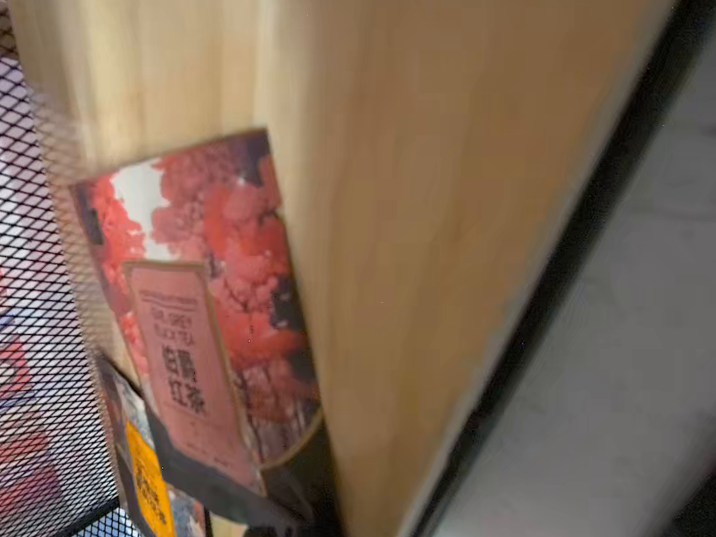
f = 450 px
Between the point at (310, 439) and the point at (605, 481), the lens is nearest to the point at (605, 481).
Between the point at (271, 349) and the point at (682, 341), the lens is nearest to the point at (682, 341).
Measured from the camera, the point at (265, 57) is 0.070 meters away.
The 3D distance between the point at (682, 341) and the point at (271, 349) comes to 0.066 meters.
From the lens, the point at (224, 264) is about 0.089 meters away.
The image puts the point at (281, 163) at a depth of 0.075 meters.
A string stretched from the point at (605, 481) to the point at (281, 163) would measure 0.069 meters.
